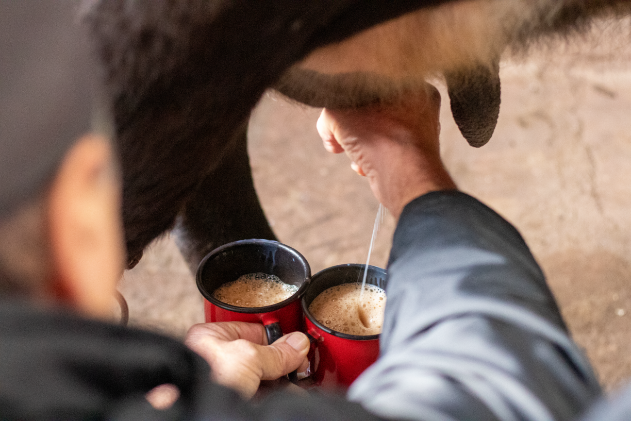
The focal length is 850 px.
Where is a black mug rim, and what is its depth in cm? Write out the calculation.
Pixel: (253, 309)
Edge pixels: (196, 280), (309, 276)
Span in the image = √((309 − 196)² + (280 − 276)²) = 113 px
True span ≈ 8.2 cm
Depth = focal length × true span / span in the image = 850 × 8.2 / 113 = 61.7 cm
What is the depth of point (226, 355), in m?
0.57
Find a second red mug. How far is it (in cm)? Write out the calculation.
Pixel: (334, 344)
Edge pixels: (336, 388), (344, 264)
Span in the image = √((344 − 336)² + (388 − 264)²) = 124 px
True span ≈ 8.8 cm
Depth = focal length × true span / span in the image = 850 × 8.8 / 124 = 60.3 cm
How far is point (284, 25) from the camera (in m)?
0.47
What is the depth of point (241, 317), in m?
0.61
